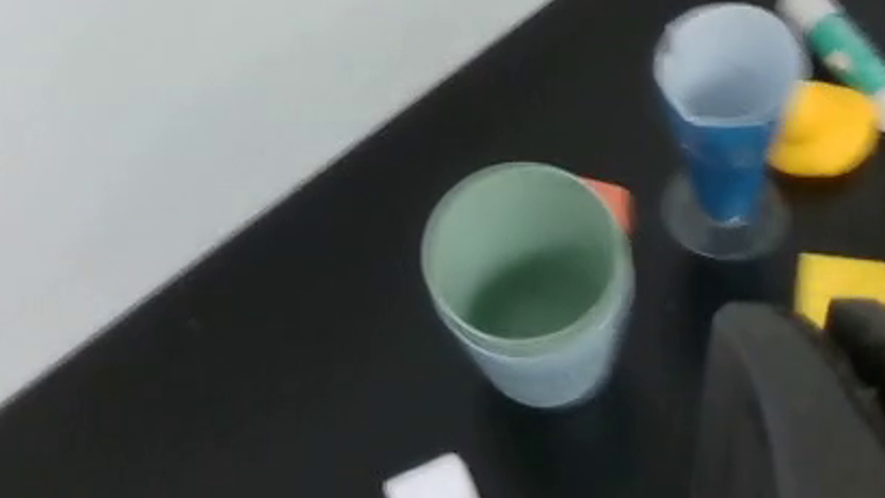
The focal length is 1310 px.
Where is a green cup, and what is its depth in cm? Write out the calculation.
Location: (524, 247)
Opposite edges: (463, 183), (609, 374)
Apparent size = sqrt((609 - 463)^2 + (374 - 183)^2) = 240 px
True size ≈ 11.1 cm
Depth = focal length * true size / apparent size = 1310 * 11.1 / 240 = 60.6 cm
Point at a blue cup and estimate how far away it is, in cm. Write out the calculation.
Location: (730, 63)
Opposite edges: (659, 84), (776, 129)
Apparent size = sqrt((776 - 659)^2 + (129 - 84)^2) = 125 px
True size ≈ 5.0 cm
Depth = focal length * true size / apparent size = 1310 * 5.0 / 125 = 52.4 cm
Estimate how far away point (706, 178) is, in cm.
58.2
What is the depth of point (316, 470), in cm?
61.8
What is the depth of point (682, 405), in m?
0.592
